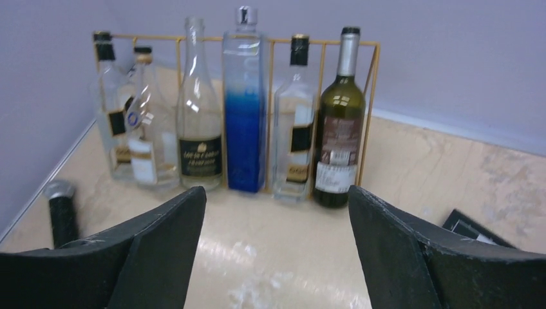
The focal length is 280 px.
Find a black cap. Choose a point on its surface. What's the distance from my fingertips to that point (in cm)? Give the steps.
Where the fingertips would meet: at (274, 207), depth ≈ 14.8 cm
Black cap: at (300, 38), depth ≈ 42.5 cm
Ahead = object depth − fingertip depth = 42.5 − 14.8 = 27.7 cm
Right of the fingertips ≈ 3.5 cm
Down from the fingertips ≈ -20.8 cm
Total distance = √(ahead² + right² + down²) = √(27.7² + 3.5² + (-20.8)²) = 34.8 cm
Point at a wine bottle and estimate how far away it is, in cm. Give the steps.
Position in the image: (342, 109)
Edges: (328, 206), (353, 27)
Apparent size = √((353 − 328)² + (206 − 27)²) = 181 px
True size ≈ 28.6 cm
Distance from the camera = focal length × true size / apparent size = 280 × 28.6 / 181 = 44.2 cm
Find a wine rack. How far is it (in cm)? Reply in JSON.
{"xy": [177, 40], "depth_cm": 48.9}
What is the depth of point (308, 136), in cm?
45.7
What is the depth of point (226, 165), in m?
0.532
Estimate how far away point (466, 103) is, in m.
0.541
